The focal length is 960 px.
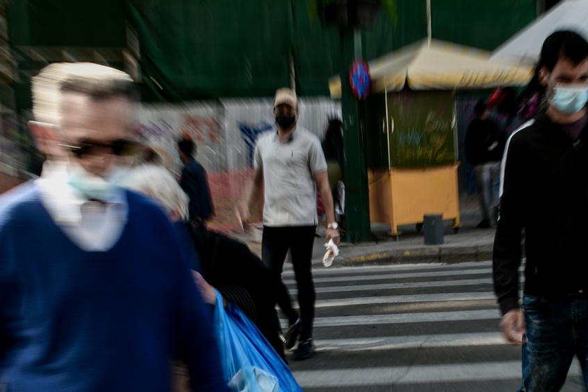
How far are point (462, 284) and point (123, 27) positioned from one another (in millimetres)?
11182

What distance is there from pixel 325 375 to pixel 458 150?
12.9 metres

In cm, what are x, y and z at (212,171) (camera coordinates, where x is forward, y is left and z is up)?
(1808, 149, 43)

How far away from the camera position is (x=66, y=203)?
209 cm

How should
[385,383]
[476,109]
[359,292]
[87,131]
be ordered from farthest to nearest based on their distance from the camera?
[476,109] > [359,292] > [385,383] > [87,131]

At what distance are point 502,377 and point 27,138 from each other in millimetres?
12896

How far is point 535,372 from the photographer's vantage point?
3.74m

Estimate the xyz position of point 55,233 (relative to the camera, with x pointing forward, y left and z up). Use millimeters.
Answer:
(2070, 496, -81)

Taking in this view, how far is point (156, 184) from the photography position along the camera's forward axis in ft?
10.7

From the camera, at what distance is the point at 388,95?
16349 millimetres

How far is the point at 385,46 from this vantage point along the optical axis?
2190 centimetres

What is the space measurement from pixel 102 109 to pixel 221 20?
18.6 m

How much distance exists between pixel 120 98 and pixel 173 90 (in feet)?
58.7

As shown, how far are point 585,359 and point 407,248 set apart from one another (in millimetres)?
10711

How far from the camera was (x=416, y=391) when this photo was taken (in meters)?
6.12

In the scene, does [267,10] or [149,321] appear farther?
[267,10]

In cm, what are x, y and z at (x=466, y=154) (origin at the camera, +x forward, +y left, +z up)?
(1641, -297, 72)

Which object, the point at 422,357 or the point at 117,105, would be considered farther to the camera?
the point at 422,357

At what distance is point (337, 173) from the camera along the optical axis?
1814cm

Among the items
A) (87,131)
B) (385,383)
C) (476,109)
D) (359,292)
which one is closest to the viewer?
(87,131)

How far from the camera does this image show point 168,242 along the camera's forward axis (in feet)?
7.43

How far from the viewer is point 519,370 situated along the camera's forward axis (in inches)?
254

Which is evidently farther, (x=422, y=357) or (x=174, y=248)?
(x=422, y=357)
